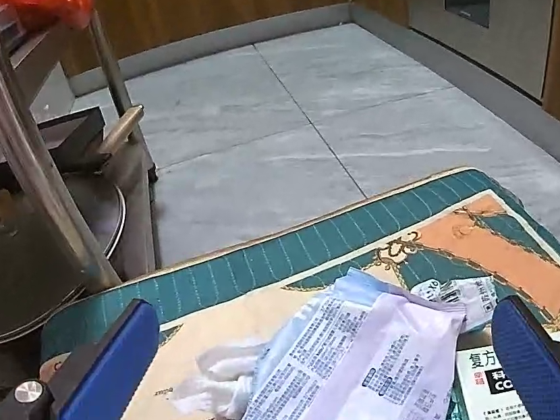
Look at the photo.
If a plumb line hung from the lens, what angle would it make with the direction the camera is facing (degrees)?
About 49 deg.
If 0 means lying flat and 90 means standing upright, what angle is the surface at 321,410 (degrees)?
About 18 deg.
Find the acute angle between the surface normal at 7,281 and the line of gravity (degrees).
About 5 deg.
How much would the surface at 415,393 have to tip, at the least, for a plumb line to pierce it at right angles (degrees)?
About 31 deg.
